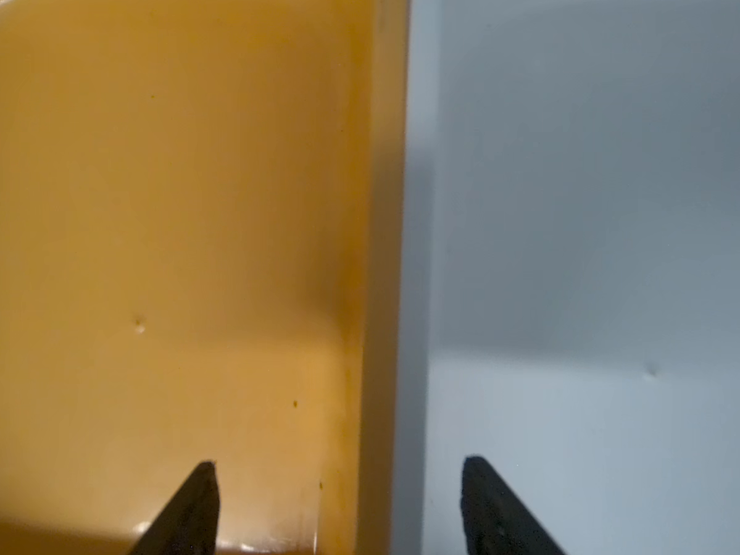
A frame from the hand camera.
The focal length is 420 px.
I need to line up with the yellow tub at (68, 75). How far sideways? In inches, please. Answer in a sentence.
Laterally, the yellow tub at (68, 75) lies away from the gripper tips by 3.5 inches to the left.
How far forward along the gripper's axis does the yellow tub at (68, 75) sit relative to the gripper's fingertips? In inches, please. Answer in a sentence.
The yellow tub at (68, 75) lies ahead of the gripper tips, along the gripper axis, by 3.5 inches.
